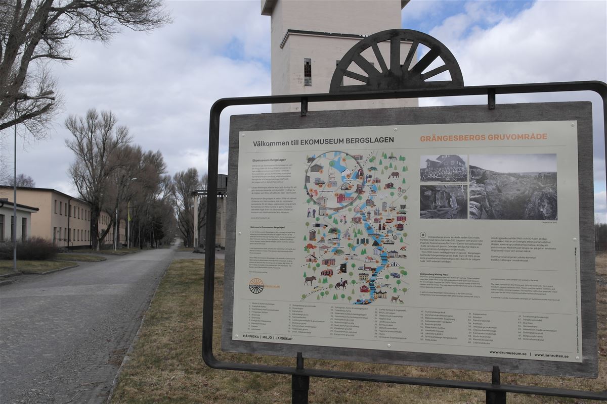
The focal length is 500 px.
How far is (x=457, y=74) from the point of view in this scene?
3529 mm

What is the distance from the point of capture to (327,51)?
32.6 metres

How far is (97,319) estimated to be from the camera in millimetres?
10469

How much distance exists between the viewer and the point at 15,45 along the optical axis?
1969 cm

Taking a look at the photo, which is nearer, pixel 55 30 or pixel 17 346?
pixel 17 346

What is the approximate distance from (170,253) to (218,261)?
30.1m

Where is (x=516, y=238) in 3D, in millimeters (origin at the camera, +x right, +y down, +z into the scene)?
(1268, 218, 2998)

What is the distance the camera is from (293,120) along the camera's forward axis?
11.2ft

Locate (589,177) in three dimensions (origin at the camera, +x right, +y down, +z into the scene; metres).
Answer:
(1.71, -0.15, 3.02)

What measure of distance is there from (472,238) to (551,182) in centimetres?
58

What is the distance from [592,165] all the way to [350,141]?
4.80ft

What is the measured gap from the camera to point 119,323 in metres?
9.89

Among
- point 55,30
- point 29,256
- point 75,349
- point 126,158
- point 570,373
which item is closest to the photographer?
point 570,373

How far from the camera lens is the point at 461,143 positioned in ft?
10.3

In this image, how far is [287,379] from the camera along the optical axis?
18.7 ft

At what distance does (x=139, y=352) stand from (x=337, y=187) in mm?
4878

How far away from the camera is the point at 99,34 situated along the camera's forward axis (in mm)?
22203

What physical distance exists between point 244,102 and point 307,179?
2.58 feet

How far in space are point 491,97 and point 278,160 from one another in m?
1.41

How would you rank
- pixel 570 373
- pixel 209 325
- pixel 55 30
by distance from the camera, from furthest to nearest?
1. pixel 55 30
2. pixel 209 325
3. pixel 570 373

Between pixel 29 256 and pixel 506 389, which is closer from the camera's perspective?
pixel 506 389

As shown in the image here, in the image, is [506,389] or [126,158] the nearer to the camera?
[506,389]

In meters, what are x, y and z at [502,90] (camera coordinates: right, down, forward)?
(1.24, -0.70, 3.13)
